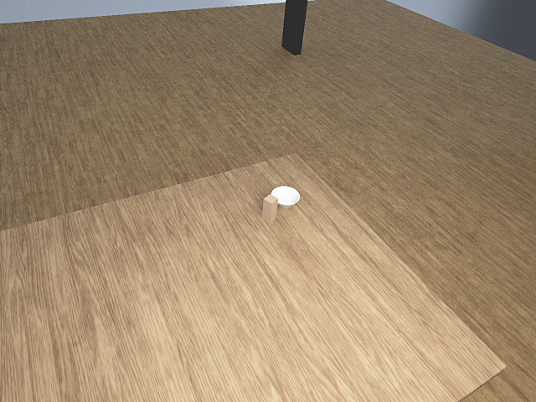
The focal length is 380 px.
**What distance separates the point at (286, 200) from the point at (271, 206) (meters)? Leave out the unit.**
0.129

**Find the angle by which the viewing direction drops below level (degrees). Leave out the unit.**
42

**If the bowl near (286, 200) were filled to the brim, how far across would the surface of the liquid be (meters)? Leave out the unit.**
0.083

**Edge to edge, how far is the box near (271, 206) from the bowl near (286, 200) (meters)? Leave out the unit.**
0.024

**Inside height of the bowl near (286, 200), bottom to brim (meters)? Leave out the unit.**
0.032

